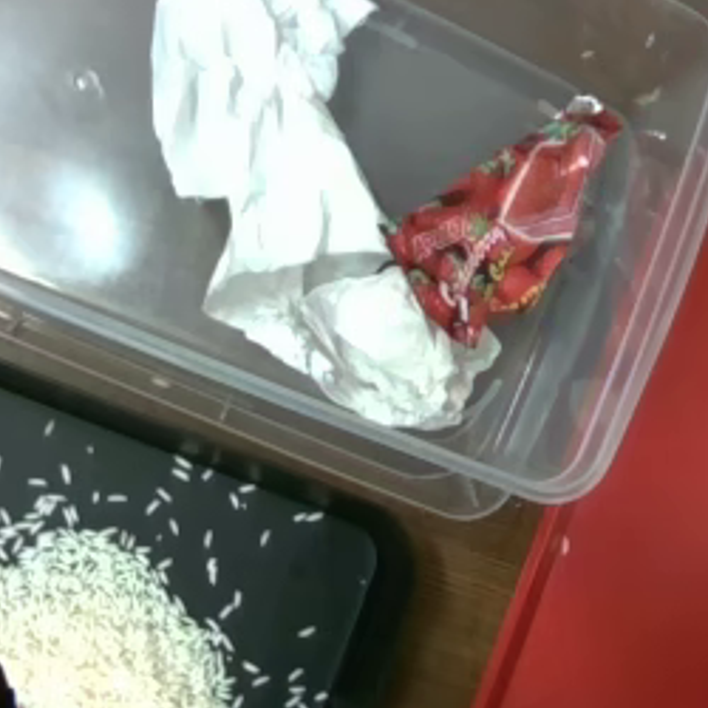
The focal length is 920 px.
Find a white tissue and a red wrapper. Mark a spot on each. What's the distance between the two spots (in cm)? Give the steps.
White tissue: at (253, 29), depth ≈ 33.4 cm
Red wrapper: at (480, 250), depth ≈ 35.4 cm
Offset across the image ≈ 11.4 cm
Depth offset = 35.4 - 33.4 = 2.0 cm
Straight-line distance = √(offset across the image² + depth offset²) = √(11.4² + 2.0²) = 11.6 cm
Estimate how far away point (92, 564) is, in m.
0.34
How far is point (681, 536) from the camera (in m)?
0.39
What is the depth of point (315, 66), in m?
0.35
